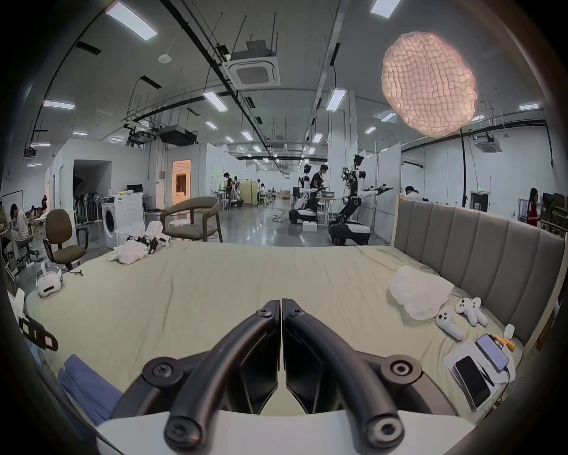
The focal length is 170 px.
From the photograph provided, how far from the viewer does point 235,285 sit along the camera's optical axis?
0.592 m

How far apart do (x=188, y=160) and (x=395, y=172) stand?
25.396ft

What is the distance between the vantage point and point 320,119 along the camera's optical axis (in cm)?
598.0

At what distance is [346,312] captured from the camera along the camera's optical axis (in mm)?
457

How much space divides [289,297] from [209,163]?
24.666 feet

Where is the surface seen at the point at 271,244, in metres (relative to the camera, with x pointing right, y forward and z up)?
(-0.208, 2.747, -0.266)

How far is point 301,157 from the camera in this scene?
7563 mm

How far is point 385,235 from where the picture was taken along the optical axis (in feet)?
9.045

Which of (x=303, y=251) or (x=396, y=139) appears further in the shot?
(x=396, y=139)

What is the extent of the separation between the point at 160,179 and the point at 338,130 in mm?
7805

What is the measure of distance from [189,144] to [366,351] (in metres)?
8.464

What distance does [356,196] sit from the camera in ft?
8.484

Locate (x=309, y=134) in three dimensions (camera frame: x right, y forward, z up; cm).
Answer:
(123.6, 729.0, 455.1)

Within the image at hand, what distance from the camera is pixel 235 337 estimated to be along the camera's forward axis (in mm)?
63

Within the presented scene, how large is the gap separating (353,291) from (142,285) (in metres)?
0.826

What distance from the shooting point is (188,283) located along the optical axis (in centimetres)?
56.4

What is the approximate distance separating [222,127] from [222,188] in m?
3.013

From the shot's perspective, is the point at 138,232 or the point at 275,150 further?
the point at 275,150

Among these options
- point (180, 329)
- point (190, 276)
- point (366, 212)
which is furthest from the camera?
point (366, 212)

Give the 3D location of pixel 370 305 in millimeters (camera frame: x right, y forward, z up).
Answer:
(289, 478, -259)

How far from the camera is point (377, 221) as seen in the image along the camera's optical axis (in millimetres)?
3138

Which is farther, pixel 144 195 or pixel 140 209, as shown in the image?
pixel 144 195

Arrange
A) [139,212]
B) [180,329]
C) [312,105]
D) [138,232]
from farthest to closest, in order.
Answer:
[312,105] → [139,212] → [138,232] → [180,329]
